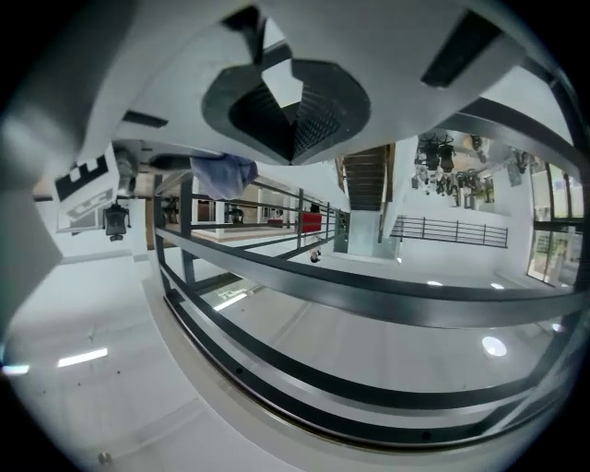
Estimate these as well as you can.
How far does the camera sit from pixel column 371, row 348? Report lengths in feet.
Close to 9.7 feet.
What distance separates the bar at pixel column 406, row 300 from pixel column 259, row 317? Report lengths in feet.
Just about 16.6 feet.
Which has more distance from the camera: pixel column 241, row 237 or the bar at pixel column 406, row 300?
Pixel column 241, row 237 is more distant.
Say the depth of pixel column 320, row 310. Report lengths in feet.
I'd say 16.2 feet.
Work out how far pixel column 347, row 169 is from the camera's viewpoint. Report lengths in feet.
Around 13.8 feet.
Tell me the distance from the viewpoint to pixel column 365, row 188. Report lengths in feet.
Roughly 15.2 feet from the viewpoint.
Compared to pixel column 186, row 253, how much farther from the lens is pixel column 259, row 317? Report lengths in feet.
It's 11.7 feet farther away.
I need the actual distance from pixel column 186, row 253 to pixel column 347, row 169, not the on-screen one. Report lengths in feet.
My estimate is 15.8 feet.
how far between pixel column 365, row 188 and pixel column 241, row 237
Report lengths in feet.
roughly 16.0 feet
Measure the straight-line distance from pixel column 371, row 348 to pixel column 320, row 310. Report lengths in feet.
It's about 7.6 feet.
